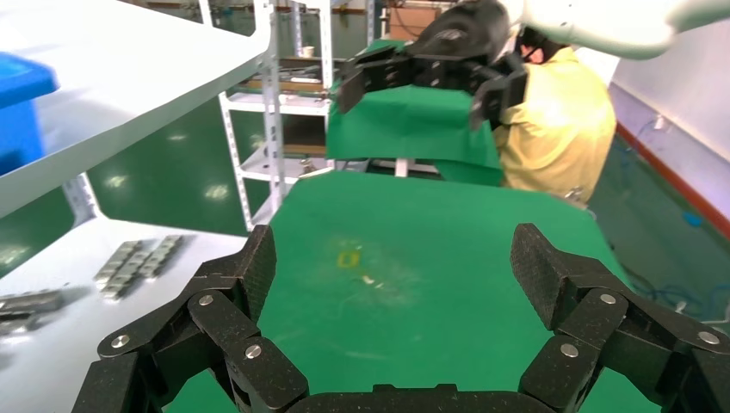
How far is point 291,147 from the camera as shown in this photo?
81.22 inches

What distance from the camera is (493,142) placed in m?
1.500

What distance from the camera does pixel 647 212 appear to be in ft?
8.468

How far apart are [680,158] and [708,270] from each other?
1189mm

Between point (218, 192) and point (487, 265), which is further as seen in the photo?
point (218, 192)

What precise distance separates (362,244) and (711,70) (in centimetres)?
345.8

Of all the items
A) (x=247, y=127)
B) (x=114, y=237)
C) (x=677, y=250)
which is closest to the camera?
(x=114, y=237)

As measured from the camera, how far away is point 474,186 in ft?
2.731

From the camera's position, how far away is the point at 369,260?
613 millimetres

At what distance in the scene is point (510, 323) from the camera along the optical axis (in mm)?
513

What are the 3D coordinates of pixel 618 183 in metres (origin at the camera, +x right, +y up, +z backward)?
(1.980, 0.215, -2.913)

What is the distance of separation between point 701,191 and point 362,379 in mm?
3280

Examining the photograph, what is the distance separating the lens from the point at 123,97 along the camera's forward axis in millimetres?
420

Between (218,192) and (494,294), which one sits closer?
(494,294)

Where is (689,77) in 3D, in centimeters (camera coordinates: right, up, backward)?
(254.4, 105.4, -291.5)

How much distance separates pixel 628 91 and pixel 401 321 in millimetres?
4263

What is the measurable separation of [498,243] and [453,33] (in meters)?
0.411

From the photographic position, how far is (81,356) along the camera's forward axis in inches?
23.55

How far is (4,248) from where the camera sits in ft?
6.370

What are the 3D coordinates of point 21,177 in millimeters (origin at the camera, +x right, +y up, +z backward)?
(-235, 23, -253)

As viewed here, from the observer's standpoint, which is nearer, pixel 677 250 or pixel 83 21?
pixel 83 21

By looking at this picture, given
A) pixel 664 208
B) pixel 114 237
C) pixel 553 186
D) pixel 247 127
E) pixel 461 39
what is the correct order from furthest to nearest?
pixel 247 127
pixel 664 208
pixel 553 186
pixel 114 237
pixel 461 39

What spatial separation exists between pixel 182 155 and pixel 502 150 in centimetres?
240.8
